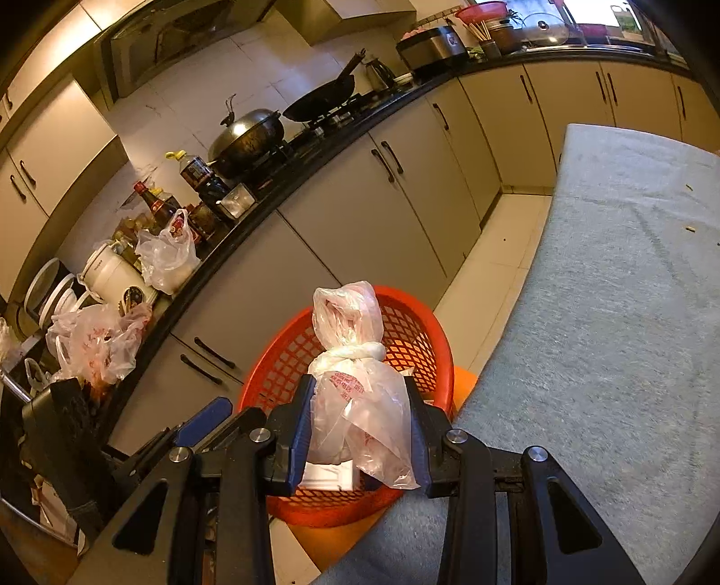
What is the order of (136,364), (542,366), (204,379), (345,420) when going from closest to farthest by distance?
(345,420) → (542,366) → (136,364) → (204,379)

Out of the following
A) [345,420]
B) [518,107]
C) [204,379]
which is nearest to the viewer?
[345,420]

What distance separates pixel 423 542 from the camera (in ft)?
0.326

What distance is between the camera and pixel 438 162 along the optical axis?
3.069 ft

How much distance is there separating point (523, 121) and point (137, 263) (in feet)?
5.391

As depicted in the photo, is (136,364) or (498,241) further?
(498,241)

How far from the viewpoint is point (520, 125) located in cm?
91.4

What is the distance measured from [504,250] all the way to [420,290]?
0.490 metres

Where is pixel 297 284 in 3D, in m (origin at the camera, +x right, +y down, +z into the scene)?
(-0.150, -0.068, 0.707)

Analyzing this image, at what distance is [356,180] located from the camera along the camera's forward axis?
737 mm

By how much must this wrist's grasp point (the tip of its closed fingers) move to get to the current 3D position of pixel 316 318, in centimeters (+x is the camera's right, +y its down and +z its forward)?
(-2.1, -3.2, 1.6)

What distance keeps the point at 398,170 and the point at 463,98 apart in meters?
0.670

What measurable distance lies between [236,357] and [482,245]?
1.163 m

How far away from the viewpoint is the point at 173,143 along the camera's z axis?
0.768 m

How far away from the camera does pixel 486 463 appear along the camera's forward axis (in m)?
0.061

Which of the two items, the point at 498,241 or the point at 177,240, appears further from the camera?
the point at 498,241

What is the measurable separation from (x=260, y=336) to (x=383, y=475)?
0.633 metres

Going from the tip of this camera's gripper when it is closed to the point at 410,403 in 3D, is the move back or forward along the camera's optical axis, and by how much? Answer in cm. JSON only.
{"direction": "back", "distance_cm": 3.0}

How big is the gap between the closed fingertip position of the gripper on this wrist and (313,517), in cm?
9.6

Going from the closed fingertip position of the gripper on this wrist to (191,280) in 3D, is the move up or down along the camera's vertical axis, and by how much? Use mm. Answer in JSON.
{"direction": "up", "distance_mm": 103}

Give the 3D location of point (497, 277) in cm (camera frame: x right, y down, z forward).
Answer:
(61.1, -14.2, 106.2)

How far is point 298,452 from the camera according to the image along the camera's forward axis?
7.5 centimetres

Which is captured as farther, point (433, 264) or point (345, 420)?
point (433, 264)

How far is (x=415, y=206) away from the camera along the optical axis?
91.1 cm

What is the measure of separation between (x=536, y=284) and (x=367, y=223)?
69.4 cm

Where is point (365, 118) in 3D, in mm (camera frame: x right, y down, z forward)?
(33, -598, 706)

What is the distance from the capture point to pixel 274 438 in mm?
75
